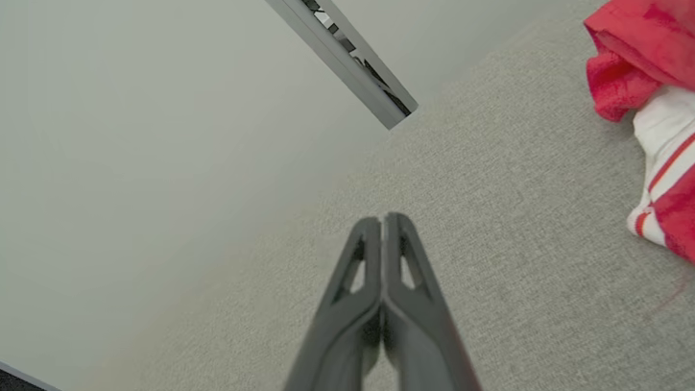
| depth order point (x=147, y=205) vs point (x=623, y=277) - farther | point (x=147, y=205) |
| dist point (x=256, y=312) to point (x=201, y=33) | 46 centimeters |
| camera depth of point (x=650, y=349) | 17 centimeters |
